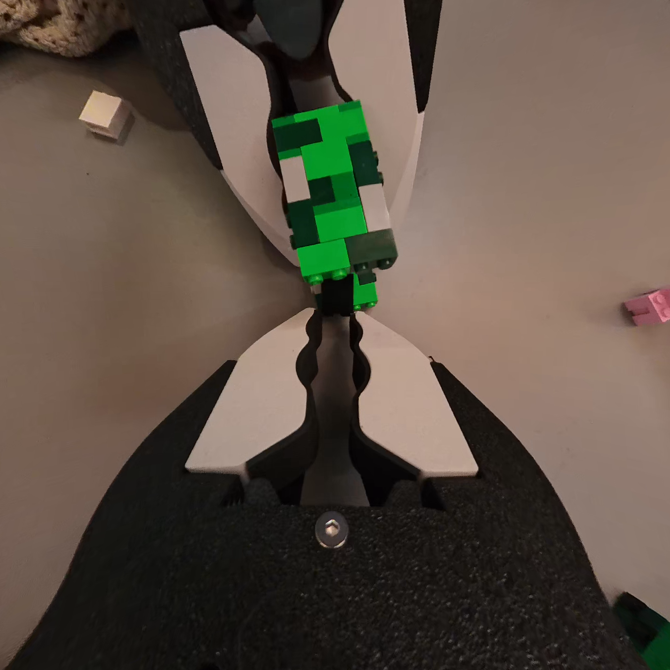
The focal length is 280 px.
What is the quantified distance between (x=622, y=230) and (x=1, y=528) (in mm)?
368

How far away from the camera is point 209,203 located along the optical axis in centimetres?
16.0

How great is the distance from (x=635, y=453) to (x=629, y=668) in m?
0.170

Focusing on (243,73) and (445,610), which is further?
(243,73)

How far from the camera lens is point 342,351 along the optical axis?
0.499 ft

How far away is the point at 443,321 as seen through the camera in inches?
6.25

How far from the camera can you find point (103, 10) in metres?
0.153

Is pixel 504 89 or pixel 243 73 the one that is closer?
pixel 243 73

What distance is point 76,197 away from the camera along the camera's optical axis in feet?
0.507

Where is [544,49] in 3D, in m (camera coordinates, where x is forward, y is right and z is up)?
(0.193, 0.144, 0.196)

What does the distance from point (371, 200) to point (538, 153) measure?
163 millimetres

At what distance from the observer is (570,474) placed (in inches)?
5.90

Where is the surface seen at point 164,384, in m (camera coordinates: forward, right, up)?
(0.143, -0.087, -0.025)

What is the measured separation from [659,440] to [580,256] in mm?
112

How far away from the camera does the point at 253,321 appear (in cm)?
15.1

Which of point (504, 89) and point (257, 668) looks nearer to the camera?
point (257, 668)

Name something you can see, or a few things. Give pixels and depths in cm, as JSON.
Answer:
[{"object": "white cube brick", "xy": [105, 114], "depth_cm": 15.5}]

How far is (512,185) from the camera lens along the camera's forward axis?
0.175m
